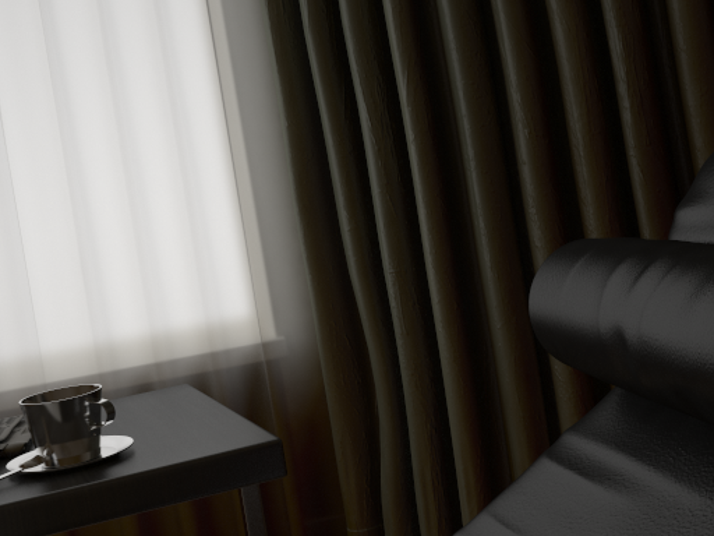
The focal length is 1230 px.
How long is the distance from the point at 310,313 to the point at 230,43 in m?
0.56

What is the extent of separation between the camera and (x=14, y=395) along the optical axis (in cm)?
236

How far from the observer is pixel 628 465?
107 centimetres

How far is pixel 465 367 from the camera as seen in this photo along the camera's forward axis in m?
2.15

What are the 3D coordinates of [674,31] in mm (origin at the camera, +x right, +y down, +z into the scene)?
(501, -374, 1941)

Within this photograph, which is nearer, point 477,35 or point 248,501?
point 248,501

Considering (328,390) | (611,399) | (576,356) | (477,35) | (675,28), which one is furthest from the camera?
(328,390)

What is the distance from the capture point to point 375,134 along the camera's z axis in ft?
7.18

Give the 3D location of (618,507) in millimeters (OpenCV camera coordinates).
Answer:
(212, 193, 1031)

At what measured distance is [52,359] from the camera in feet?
7.86

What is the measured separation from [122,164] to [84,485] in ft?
3.69

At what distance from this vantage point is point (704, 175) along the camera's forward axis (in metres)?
1.21

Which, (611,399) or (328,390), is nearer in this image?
(611,399)

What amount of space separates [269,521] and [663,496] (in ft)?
5.22

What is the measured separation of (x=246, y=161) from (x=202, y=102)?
149 millimetres

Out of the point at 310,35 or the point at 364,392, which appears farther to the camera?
the point at 364,392

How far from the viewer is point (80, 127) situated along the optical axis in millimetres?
2356

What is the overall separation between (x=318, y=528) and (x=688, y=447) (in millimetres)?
1541

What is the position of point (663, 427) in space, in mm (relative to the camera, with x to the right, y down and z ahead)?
(263, 136, 1087)

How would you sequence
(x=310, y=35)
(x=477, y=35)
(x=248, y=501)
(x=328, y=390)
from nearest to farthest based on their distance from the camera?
(x=248, y=501) → (x=477, y=35) → (x=310, y=35) → (x=328, y=390)

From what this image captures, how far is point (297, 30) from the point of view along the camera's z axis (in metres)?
2.31

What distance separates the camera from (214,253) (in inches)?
95.0

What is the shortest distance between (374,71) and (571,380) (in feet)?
2.07
